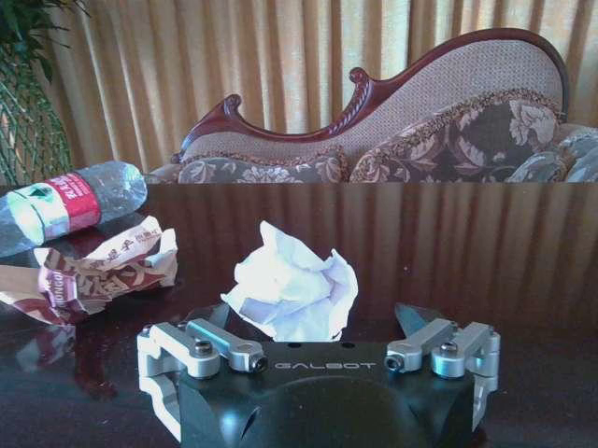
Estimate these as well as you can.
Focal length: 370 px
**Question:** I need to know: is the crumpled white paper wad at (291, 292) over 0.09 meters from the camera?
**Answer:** Yes

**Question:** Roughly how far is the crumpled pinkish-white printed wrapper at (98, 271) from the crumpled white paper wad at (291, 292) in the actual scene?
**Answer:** 0.127 meters

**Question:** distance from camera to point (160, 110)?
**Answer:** 2.295 meters

